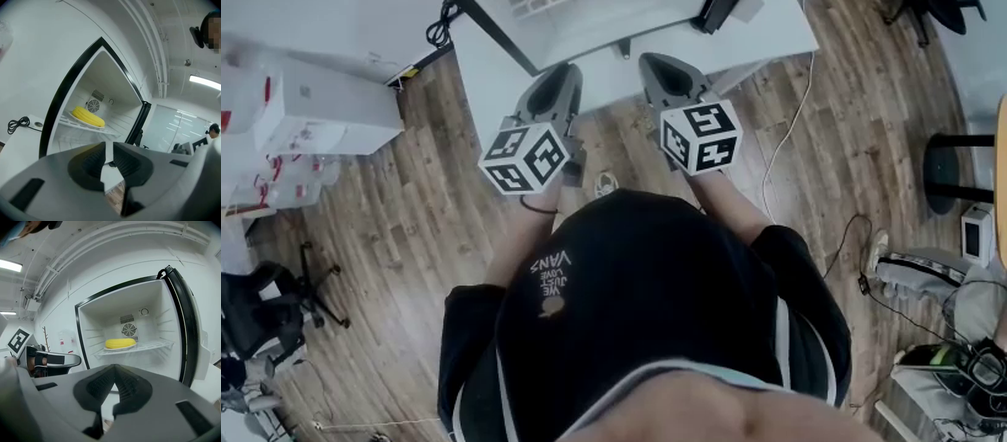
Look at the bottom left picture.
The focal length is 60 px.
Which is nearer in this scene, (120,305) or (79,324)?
(79,324)

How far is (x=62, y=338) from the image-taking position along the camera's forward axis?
107.7 cm

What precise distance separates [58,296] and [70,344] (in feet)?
4.996

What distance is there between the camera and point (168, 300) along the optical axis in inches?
6.62

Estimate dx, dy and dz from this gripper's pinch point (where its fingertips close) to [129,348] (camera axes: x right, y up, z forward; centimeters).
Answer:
(7.7, -2.1, 16.5)

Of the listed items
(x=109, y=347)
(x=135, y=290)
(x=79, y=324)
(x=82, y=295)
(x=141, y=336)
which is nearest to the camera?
(x=135, y=290)

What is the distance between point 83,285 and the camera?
3.867 ft

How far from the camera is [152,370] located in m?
0.294

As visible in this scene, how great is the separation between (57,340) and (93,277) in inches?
62.06

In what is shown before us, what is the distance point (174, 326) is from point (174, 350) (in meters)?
0.093

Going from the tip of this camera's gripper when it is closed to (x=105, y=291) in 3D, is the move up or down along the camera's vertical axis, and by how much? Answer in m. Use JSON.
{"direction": "up", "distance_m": 0.212}

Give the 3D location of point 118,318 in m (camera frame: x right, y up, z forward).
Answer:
(0.054, 0.090, 0.436)

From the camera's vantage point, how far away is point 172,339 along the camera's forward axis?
0.187 m

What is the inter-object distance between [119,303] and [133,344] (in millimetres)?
211

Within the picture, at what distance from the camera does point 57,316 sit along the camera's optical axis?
5.000 ft

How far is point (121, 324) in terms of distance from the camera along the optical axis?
43.0 cm

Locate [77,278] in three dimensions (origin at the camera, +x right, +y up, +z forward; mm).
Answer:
(-814, 1287, 1253)

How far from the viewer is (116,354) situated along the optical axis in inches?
17.74

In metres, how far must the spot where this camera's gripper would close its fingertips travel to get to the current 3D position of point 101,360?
0.286

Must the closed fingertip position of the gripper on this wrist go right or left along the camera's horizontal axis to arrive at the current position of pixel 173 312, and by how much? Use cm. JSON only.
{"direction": "right", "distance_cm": 20.7}

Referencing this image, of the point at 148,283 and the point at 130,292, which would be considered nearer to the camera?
the point at 148,283

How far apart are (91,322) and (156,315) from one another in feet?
1.192

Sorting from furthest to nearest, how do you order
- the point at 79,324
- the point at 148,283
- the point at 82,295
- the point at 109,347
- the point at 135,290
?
the point at 82,295 → the point at 109,347 → the point at 79,324 → the point at 135,290 → the point at 148,283

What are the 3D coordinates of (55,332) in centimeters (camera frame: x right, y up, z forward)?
(-144.0, -3.7, 145.0)

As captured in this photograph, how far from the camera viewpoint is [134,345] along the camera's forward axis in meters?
0.267

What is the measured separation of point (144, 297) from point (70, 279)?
6.844 ft

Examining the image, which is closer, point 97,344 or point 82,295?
point 97,344
